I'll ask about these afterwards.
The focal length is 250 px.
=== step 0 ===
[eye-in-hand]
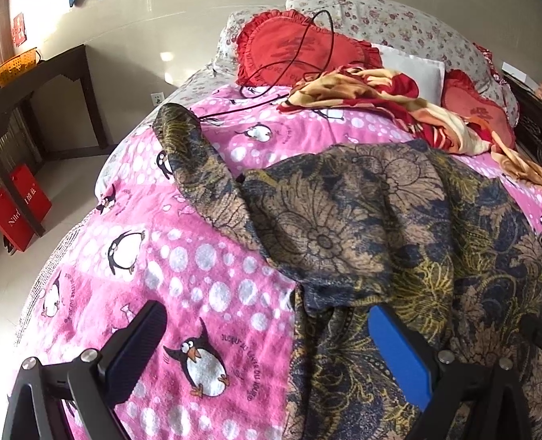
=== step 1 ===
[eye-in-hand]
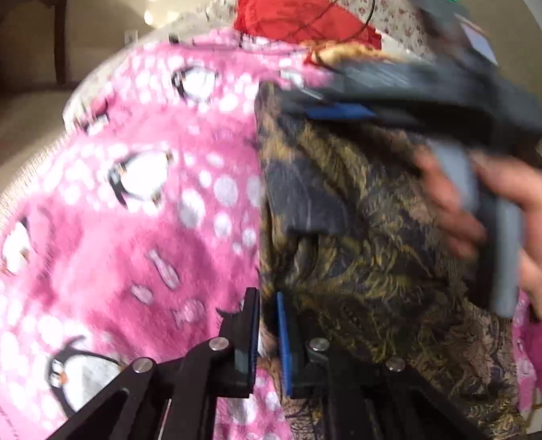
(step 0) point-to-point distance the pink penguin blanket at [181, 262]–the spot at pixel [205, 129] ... 0.20 metres
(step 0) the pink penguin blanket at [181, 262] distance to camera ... 0.20 metres
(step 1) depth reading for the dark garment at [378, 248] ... 0.18 metres
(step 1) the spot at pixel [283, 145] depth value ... 0.17 metres
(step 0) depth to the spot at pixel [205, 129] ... 0.32 metres
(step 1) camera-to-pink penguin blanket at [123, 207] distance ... 0.13 metres
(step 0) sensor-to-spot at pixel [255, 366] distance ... 0.16 metres
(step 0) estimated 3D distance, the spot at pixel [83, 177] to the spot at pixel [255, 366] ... 1.63 metres
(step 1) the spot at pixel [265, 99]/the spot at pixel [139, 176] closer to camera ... The spot at pixel [139, 176]
